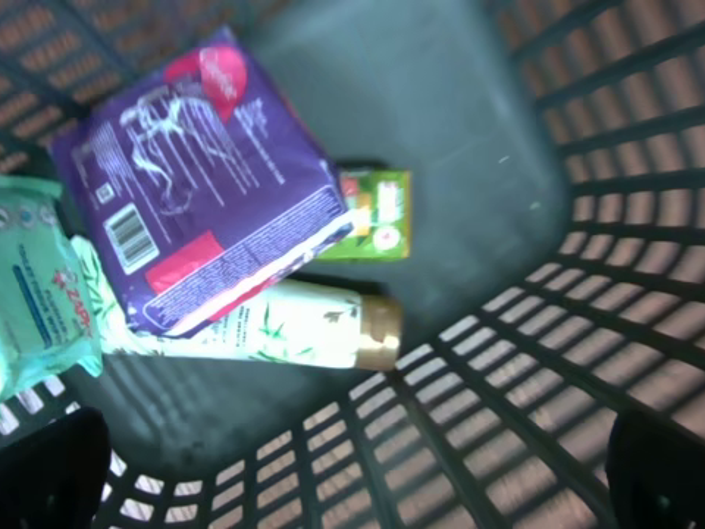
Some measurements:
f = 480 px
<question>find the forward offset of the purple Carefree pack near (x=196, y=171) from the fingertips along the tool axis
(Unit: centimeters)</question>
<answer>15 cm</answer>
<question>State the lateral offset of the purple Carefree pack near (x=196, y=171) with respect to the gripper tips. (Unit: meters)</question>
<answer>Left: 0.07 m</answer>
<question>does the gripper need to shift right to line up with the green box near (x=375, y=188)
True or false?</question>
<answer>True</answer>
